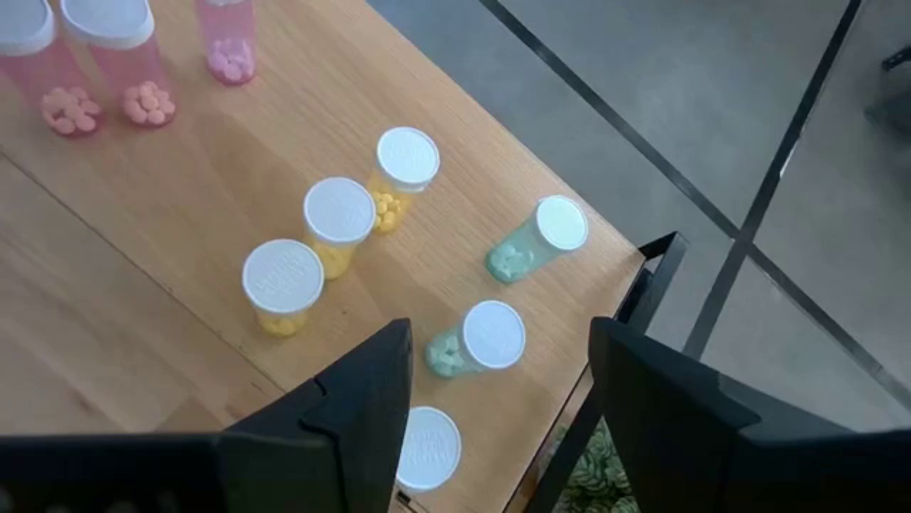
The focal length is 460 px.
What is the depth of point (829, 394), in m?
1.76
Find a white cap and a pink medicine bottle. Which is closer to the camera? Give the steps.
White cap: pixel (406, 148), depth ≈ 18.6 cm
Pink medicine bottle: pixel (111, 26), depth ≈ 16.4 cm
Comparison: 16.4 < 18.6
Closer: pink medicine bottle
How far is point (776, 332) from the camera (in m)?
1.77
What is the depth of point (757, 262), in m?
1.85
